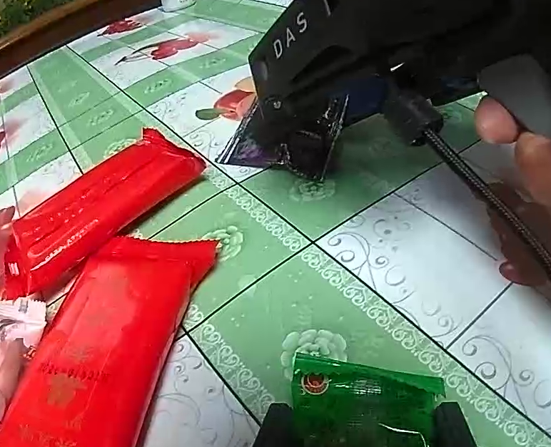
<question>Need to know if the spot at pixel (364, 302) is further from the camera than the spot at pixel (175, 54). (Y/N)</question>
<answer>N</answer>
<question>Which is more close to camera, the spot at pixel (253, 406) or the spot at pixel (549, 121)? Answer in a sentence.</question>
<answer>The spot at pixel (549, 121) sits closer.</answer>
<question>I want to know how far the spot at pixel (100, 276) is from the spot at pixel (253, 406). Measure in metres. Round it. Tell me briefly.</question>
<answer>Somewhere around 0.08 meters.</answer>
<question>The spot at pixel (100, 91) vs the spot at pixel (540, 373), which is nearer the lens? Tell me briefly.</question>
<answer>Looks like the spot at pixel (540, 373).</answer>
